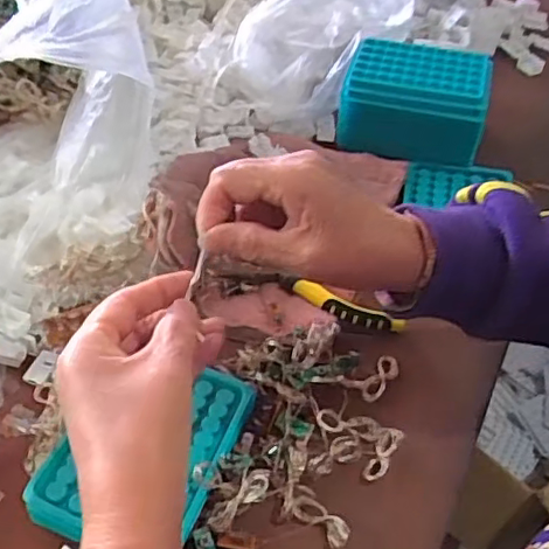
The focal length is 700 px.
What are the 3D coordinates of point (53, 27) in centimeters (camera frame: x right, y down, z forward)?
(-13.2, -14.7, 42.0)

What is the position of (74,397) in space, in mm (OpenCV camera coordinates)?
(-86, 53, 298)

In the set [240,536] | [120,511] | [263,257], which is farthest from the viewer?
[240,536]

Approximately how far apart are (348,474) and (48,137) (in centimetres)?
38.1

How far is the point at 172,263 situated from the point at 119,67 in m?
0.143

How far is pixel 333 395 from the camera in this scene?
48.8 cm

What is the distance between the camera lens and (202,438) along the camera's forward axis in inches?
17.70

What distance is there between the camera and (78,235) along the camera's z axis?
530mm

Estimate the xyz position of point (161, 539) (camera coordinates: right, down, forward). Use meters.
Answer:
(-0.044, 0.103, 0.273)

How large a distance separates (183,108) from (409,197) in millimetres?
239

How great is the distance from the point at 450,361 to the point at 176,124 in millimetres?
342

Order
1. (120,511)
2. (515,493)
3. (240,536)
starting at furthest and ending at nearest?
(515,493), (240,536), (120,511)

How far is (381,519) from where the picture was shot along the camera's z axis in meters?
0.439

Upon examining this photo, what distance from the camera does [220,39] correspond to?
2.515ft

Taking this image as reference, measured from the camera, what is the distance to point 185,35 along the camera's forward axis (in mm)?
802

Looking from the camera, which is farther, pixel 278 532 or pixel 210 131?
pixel 210 131

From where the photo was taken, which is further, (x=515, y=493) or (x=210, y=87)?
(x=515, y=493)

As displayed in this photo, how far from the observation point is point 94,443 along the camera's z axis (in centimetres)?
28.5

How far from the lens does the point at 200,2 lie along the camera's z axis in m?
0.883

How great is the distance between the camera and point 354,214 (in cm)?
36.2

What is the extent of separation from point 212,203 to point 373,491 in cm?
21.8

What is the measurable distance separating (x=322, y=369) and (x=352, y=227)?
0.551ft

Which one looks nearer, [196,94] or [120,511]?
[120,511]
